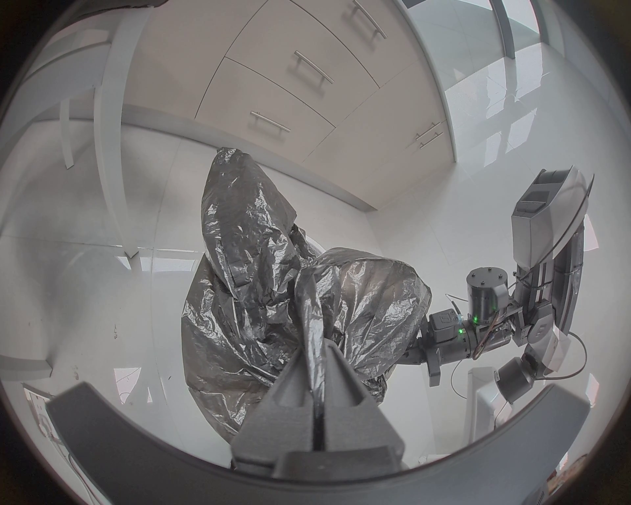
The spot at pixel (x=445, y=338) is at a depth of 0.18 meters.
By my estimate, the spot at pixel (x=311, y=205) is 0.84 meters from the camera.
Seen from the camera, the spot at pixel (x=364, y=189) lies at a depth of 0.99 meters.
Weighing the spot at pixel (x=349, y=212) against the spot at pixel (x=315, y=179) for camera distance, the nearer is the spot at pixel (x=315, y=179).
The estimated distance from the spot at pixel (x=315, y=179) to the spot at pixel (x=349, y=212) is 0.37 meters.
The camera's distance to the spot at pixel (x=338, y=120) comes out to 0.54 meters.
